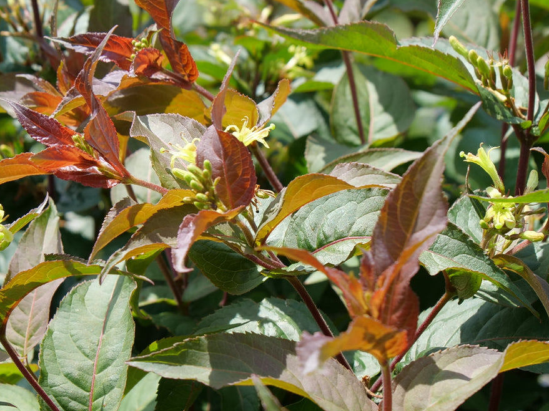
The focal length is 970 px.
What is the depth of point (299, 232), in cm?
31.4
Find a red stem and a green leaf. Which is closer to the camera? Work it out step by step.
Red stem: pixel (346, 62), depth ≈ 44.0 cm
Green leaf: pixel (388, 48), depth ≈ 34.4 cm
Comparison: 34.4 < 44.0
Answer: green leaf
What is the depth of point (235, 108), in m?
0.332
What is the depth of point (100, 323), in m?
0.336
